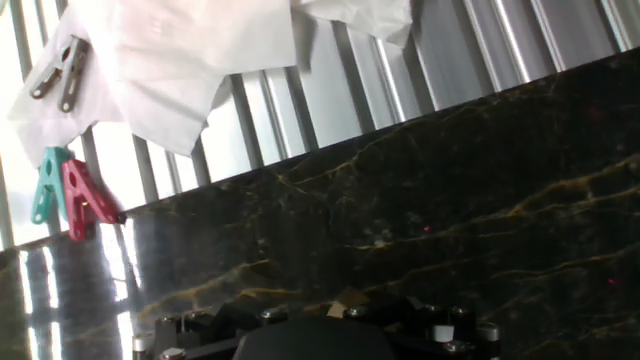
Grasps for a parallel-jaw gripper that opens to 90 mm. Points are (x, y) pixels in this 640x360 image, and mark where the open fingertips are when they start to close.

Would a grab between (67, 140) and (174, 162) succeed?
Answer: No

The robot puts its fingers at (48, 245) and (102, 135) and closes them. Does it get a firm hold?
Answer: Yes

